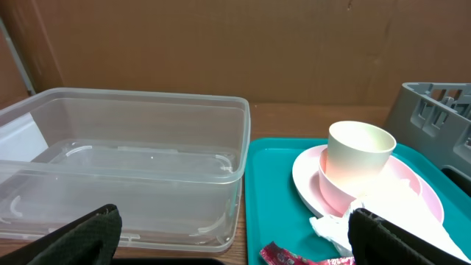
Question: Ignoring left-right and up-down, how far ahead of the fingers along the gripper's axis is the grey dish rack at column 427, row 124? A rough figure will do. Don't use digits.
Answer: two hundred ninety-four millimetres

Question: Would you say the pink bowl at column 339, row 199 is less than 400 millimetres from the gripper's fingertips? Answer yes or no.
Answer: yes

Question: Which way should I jog the tool to line it up with the grey dish rack at column 427, row 124, left or right?
Answer: right

